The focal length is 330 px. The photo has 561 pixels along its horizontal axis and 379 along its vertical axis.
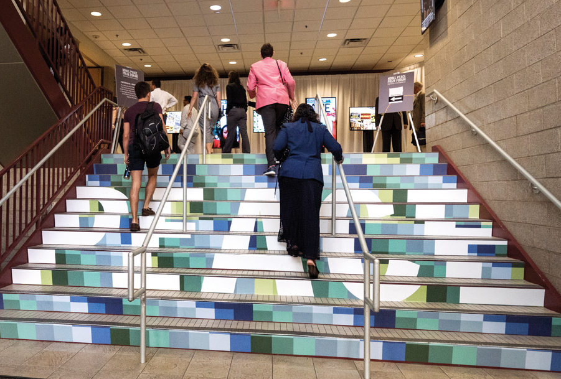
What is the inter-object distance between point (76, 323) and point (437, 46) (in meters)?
4.77

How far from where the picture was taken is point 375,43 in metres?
8.01

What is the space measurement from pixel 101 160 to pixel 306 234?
10.8ft

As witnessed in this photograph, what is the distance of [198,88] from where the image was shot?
484 centimetres

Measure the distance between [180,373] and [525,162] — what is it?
9.87 ft

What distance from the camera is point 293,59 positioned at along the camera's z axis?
896cm

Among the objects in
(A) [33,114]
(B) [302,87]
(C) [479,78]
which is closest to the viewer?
(C) [479,78]

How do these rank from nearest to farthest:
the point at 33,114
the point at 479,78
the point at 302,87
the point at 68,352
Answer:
the point at 68,352
the point at 479,78
the point at 33,114
the point at 302,87

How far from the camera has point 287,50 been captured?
8310mm

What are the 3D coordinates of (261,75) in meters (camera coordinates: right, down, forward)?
(-0.21, -1.24, 3.63)

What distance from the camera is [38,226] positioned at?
3.23 metres

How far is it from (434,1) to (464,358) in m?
3.99

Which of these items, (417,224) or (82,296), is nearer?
(82,296)

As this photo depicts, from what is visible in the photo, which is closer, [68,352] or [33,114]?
[68,352]

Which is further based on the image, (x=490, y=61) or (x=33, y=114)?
(x=33, y=114)

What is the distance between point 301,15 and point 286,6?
18.3 inches

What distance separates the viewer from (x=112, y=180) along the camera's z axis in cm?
398

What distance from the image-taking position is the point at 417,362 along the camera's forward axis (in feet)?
7.13

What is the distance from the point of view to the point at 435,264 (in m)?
2.64

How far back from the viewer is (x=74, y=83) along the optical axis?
4.63 m

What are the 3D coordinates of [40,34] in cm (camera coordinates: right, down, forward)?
(-291, -188, 403)

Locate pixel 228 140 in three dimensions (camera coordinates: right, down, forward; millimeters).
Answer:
(-777, -730, 4998)

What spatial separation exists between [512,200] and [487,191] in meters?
0.35
